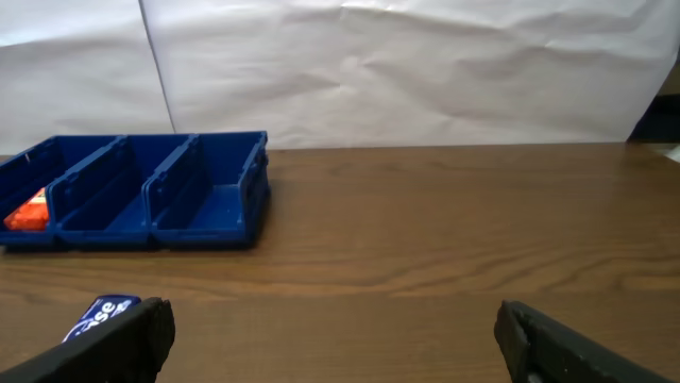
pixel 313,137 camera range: 24.0in
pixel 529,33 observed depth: 20.9in
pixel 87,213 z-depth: 15.0in
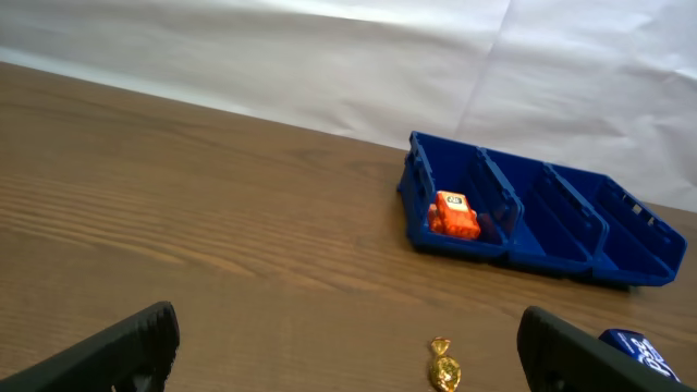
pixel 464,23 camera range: 21.2in
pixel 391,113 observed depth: 24.2in
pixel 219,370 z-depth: 9.4in
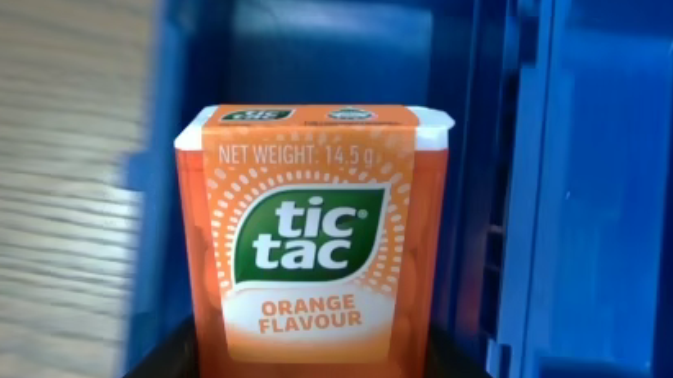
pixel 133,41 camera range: 8.0in
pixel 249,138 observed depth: 2.7in
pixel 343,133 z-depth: 2.8in
